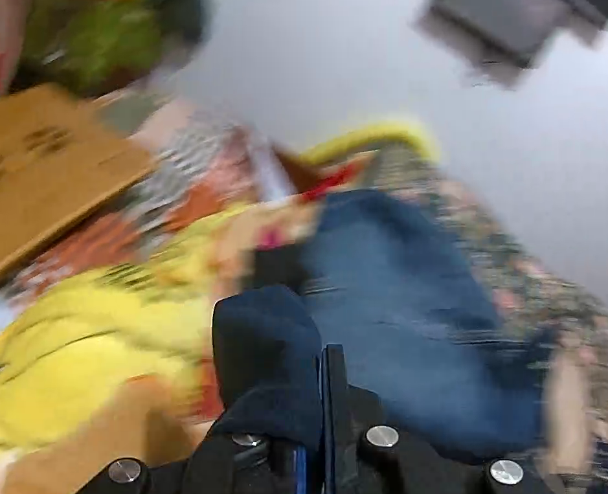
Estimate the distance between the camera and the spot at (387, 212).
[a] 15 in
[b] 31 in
[a] 15 in
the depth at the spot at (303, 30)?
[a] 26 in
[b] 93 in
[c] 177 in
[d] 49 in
[d] 49 in
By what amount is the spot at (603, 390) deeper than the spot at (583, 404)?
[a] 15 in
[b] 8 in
[b] 8 in
